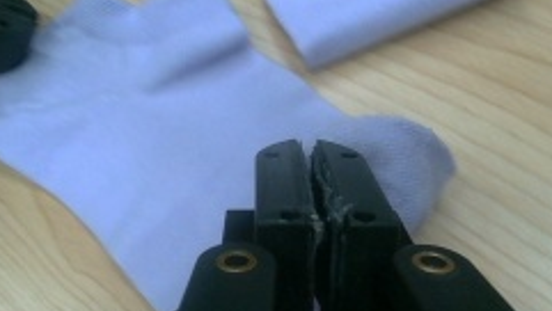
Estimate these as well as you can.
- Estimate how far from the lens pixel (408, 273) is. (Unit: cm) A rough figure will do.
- 7 cm
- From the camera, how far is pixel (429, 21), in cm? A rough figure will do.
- 18 cm
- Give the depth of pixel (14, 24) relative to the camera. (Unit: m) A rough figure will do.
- 0.17 m
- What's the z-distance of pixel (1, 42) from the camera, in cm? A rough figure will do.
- 16 cm
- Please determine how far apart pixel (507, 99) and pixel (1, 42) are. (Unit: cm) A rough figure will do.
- 17 cm
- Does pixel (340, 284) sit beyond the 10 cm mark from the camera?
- no
